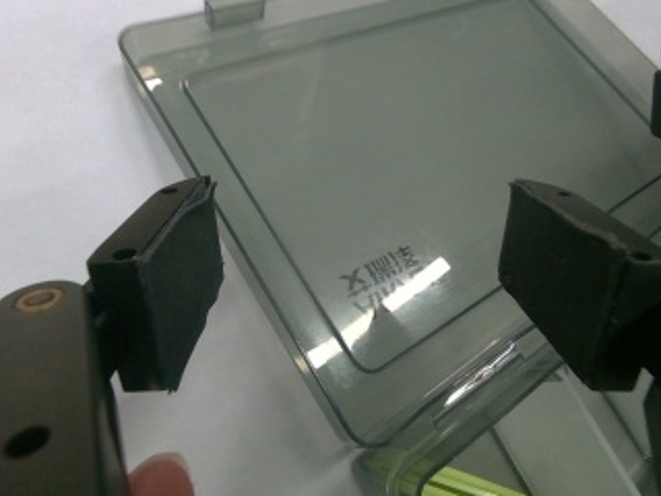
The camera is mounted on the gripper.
Depth-wise, which is further back, the spot at pixel x=75, y=50 or the lid at x=391, y=156?
lid at x=391, y=156

Camera distance of the spot at pixel x=193, y=412, in inches? Digits only.
4.7

Depth to the spot at pixel x=414, y=389, please. In inches, please. Digits only.
5.3

Camera distance of the spot at pixel x=478, y=114, in inches? Digits only.
7.3

What depth would a depth sensor at the camera report for the spot at pixel x=465, y=100, in inches? Digits only.
7.3

